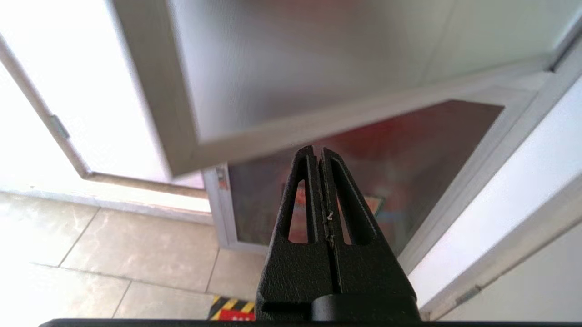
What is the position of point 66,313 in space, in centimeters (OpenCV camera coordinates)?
(-83.3, 54.9, 106.7)

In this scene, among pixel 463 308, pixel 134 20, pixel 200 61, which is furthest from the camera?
pixel 463 308

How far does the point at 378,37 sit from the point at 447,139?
16.93 inches

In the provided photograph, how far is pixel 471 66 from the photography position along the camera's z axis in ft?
1.285

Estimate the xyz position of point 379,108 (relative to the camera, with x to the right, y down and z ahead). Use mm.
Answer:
(105, -68, 362)

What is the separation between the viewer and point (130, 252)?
1.235 meters

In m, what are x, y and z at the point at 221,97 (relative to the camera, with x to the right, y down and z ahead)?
(-0.061, -0.055, 0.246)

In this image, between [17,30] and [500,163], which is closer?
[500,163]

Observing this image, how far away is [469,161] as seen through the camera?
65.5cm

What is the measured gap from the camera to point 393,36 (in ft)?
0.949

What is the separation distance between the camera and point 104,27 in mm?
783

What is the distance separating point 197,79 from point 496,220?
67.8cm

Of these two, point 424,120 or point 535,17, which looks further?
point 424,120

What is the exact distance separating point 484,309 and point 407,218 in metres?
0.271

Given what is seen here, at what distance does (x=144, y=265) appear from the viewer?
3.942 ft

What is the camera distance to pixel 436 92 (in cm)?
39.1

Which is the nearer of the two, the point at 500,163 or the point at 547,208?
the point at 547,208

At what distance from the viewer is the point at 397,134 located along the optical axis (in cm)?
63.7

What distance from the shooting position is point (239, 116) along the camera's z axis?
0.270 m

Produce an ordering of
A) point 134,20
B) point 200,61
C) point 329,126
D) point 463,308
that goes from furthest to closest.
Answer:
point 463,308, point 329,126, point 200,61, point 134,20

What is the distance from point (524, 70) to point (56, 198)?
174.3 centimetres

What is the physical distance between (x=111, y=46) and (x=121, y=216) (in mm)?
824

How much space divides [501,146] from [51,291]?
1.525 m
